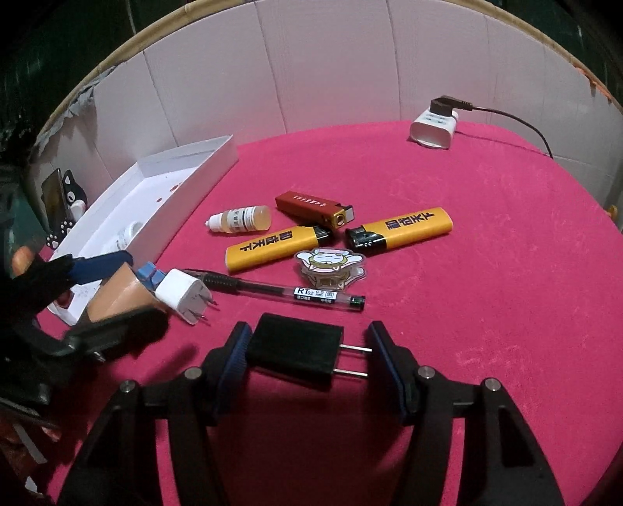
<question>Say the corded white charger is blown rightward. Does it drift toward the edge or the middle of the image? Return JSON.</question>
<answer>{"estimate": "the edge"}</answer>
<question>To swap the places of the corded white charger and the black plug adapter, which way in the image must the corded white charger move, left or right? Return JSON.</question>
<answer>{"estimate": "left"}</answer>
